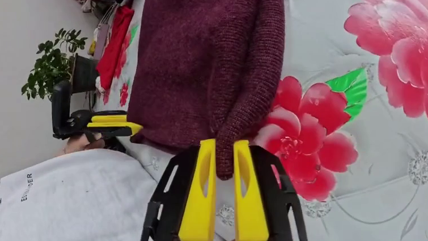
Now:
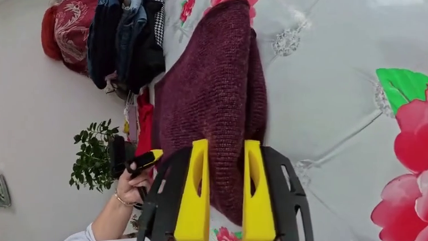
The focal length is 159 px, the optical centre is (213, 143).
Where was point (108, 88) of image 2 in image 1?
[86, 7]
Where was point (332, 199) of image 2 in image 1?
[308, 15]
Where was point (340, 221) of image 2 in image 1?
[318, 31]
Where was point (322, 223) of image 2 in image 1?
[301, 35]
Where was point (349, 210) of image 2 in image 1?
[324, 21]
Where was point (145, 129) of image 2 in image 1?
[117, 34]
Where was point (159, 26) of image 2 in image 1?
out of view
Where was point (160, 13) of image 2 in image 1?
out of view
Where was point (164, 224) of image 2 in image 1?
on the gripper
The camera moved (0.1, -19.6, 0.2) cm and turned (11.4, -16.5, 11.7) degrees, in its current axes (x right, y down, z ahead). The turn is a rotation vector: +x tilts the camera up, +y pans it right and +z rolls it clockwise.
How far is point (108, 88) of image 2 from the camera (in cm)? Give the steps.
In image 1: (86, 7)
Lens distortion: too large to triangulate
Estimated depth: about 113.1 cm
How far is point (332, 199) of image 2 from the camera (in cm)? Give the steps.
In image 1: (308, 15)
Lens distortion: too large to triangulate
Estimated depth: about 12.1 cm
